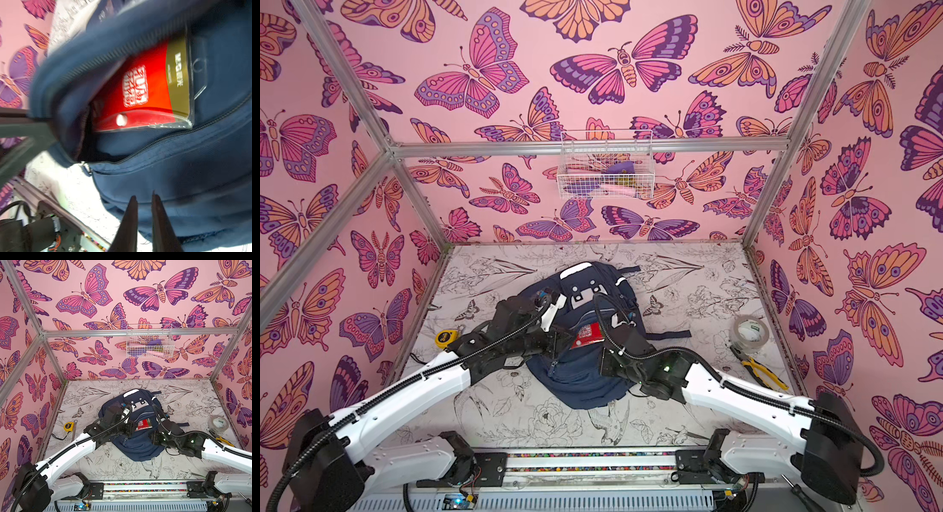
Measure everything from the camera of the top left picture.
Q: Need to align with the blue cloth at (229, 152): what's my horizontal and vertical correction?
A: 0.063 m to the right and 0.023 m up, then it's aligned.
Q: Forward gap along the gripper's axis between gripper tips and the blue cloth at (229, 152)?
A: Looks like 0.020 m.
